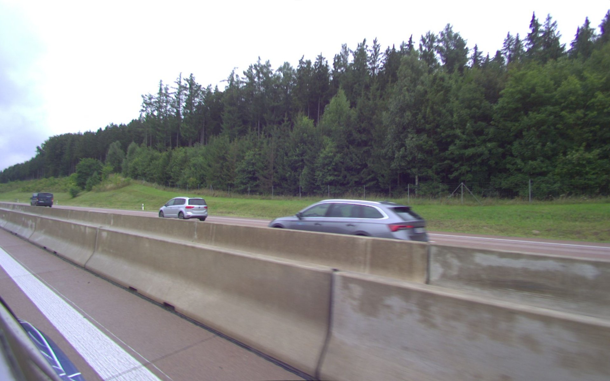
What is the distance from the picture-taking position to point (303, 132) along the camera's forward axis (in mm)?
48782

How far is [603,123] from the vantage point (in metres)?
25.9

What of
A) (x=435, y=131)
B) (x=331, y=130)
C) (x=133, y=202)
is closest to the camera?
(x=435, y=131)

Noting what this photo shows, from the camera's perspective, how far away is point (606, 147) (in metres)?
25.2

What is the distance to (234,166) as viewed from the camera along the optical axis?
5844 centimetres

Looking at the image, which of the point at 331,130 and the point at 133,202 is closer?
the point at 331,130

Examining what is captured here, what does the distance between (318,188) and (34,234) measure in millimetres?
34744

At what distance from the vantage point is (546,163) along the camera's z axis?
26.4 m

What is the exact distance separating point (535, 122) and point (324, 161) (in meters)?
22.0

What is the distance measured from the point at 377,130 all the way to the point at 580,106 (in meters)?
19.8

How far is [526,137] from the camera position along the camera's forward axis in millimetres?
26446

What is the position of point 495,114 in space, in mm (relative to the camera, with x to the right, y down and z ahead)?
(18212, -6847, 29638)

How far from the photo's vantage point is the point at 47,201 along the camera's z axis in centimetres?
4712

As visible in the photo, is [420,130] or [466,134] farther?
[420,130]

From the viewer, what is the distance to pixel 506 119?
2930 cm

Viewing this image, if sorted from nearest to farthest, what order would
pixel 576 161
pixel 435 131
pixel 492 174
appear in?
pixel 576 161, pixel 492 174, pixel 435 131

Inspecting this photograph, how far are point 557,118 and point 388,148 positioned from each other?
18003 millimetres

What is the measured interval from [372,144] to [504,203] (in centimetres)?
1706

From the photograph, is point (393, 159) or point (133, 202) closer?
point (393, 159)

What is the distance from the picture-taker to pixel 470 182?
1235 inches

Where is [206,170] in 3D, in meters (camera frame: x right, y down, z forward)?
(-17.98, -3.42, 60.59)

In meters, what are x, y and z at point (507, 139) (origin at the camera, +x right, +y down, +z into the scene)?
(20.38, -4.75, 31.23)

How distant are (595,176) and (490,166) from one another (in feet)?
27.8
